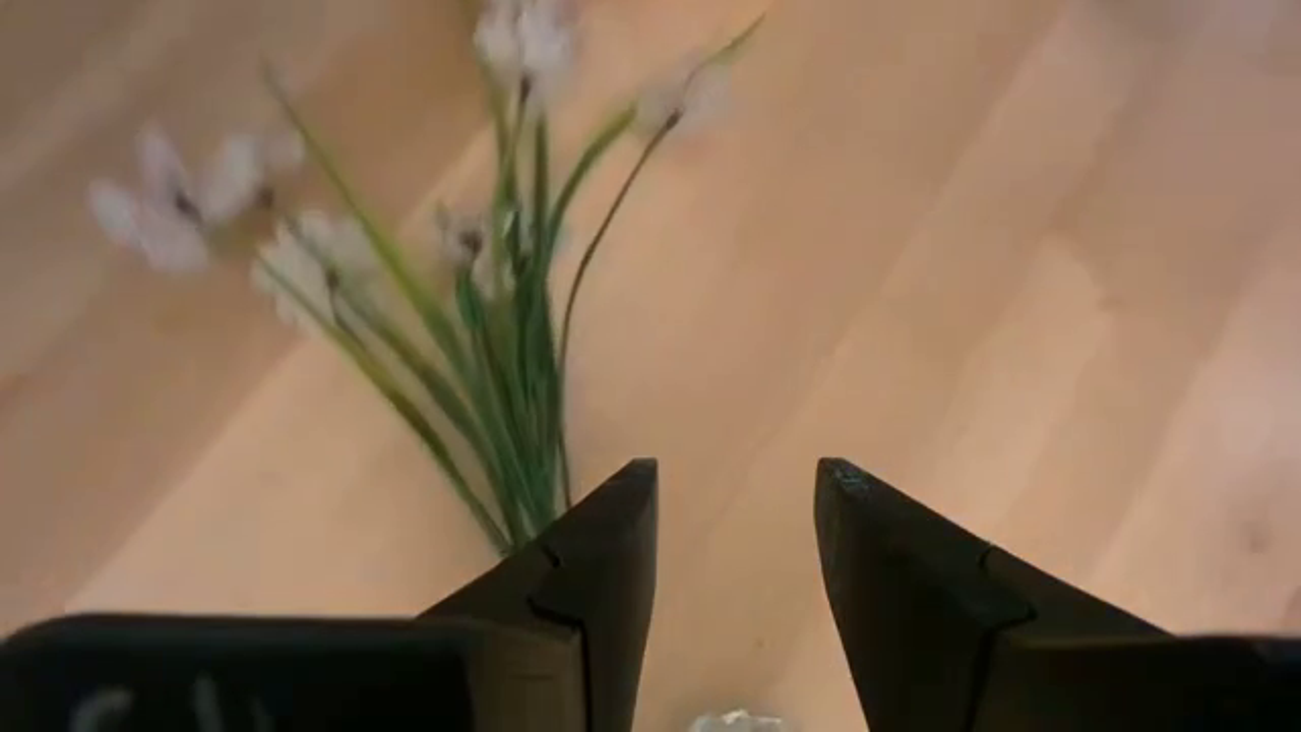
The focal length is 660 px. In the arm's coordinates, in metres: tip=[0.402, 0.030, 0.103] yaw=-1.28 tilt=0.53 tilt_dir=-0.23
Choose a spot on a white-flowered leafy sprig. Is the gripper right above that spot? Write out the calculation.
White-flowered leafy sprig: pixel (478, 306)
Where the gripper would land: (586, 464)
Error right in the image ~ -0.038 m
Error up in the image ~ 0.052 m
Image right, in the arm's axes = (cos(yaw), sin(yaw)) = (cos(-1.28), sin(-1.28)) = (0.287, -0.958)
Image up, in the arm's axes = (-sin(yaw), cos(yaw)) = (0.958, 0.287)
Move = error right * image right + error up * image up = -0.038 * (0.287, -0.958) + 0.052 * (0.958, 0.287) = (0.039, 0.051) m
New position = tip + move = (0.402, 0.030) + (0.039, 0.051) = (0.441, 0.081) m
Length of the move = sqrt(0.039**2 + 0.051**2) = 0.064 m
Lined up (within 0.02 m)? 0.064 >= 0.02, so no
